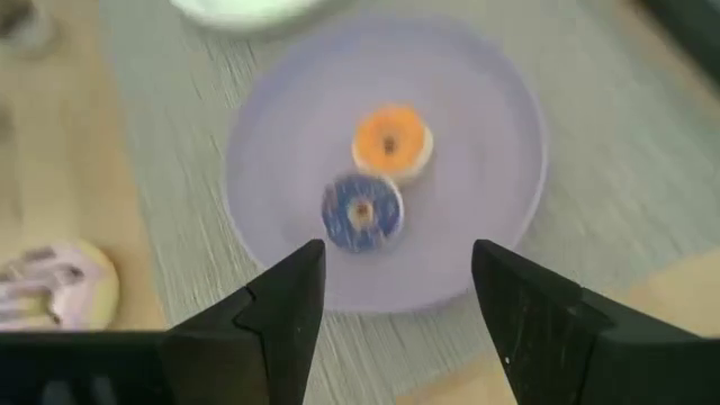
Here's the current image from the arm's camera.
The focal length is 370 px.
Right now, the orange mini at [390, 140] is 129 millimeters from the gripper tips.
